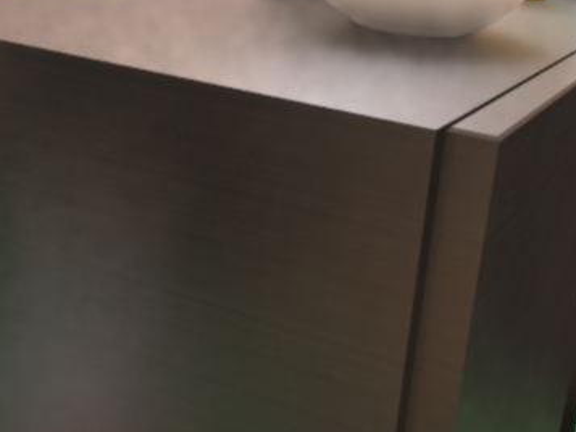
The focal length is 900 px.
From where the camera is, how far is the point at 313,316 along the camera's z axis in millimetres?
255

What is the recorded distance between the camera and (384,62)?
30.3 cm

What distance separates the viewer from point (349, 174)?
0.236 m

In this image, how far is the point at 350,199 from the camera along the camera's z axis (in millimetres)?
238

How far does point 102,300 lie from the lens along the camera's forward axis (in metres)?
0.292

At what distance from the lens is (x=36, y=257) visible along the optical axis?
30.1 cm

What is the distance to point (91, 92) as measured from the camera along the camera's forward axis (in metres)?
0.270

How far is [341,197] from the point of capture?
23.9cm

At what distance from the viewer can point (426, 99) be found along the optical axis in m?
0.255
